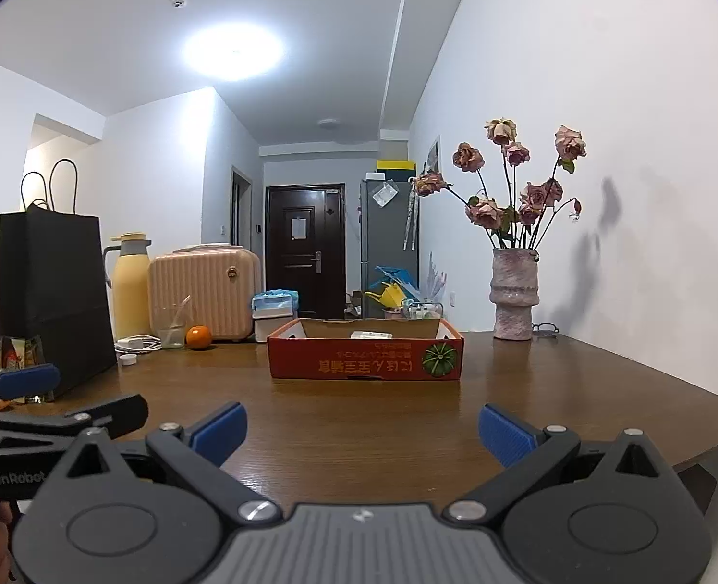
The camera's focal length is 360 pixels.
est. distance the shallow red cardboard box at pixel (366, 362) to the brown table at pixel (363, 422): 6 inches
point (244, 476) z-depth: 11 inches
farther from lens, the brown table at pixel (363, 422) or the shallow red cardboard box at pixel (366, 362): the shallow red cardboard box
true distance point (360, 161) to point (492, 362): 193 inches
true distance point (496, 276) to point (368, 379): 20 inches
